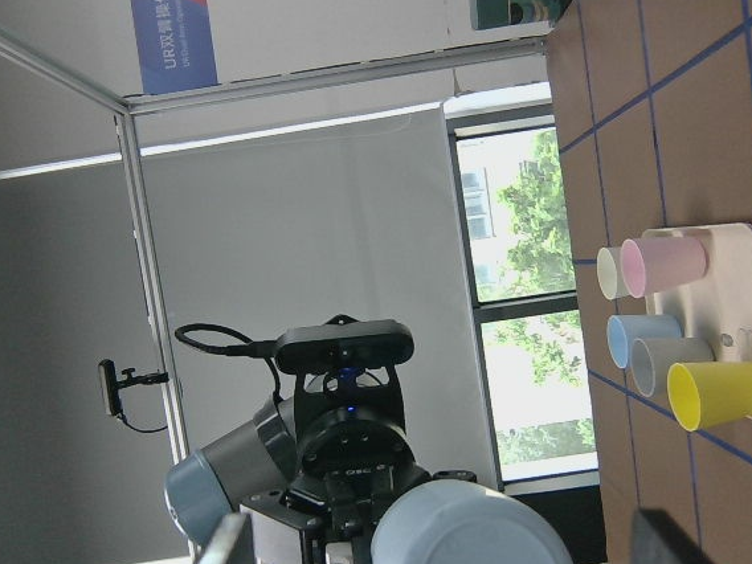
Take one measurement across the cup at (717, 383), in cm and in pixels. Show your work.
Actual size ≈ 6.5 cm
Opposite edges: (717, 363), (719, 422)
Size in the image = √((719 − 717)² + (422 − 363)²) = 59 px
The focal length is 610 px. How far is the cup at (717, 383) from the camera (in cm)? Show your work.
Distance from the camera = focal length × actual size / size in the image = 610 × 6.5 / 59 = 67.2 cm
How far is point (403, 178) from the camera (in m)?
2.231
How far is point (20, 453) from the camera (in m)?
2.329
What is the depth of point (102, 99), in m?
1.235
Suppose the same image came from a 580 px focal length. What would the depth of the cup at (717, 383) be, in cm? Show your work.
Distance from the camera = focal length × actual size / size in the image = 580 × 6.5 / 59 = 63.9 cm
